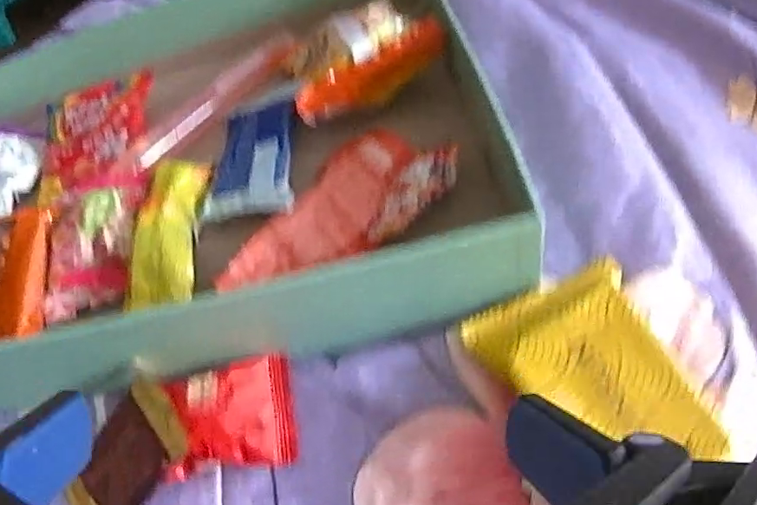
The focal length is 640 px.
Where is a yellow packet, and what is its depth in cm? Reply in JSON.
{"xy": [164, 236], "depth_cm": 29.9}
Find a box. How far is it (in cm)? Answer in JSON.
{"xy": [477, 252], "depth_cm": 22.6}
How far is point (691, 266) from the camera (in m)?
0.243
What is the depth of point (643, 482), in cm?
7.1
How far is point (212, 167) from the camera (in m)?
0.341
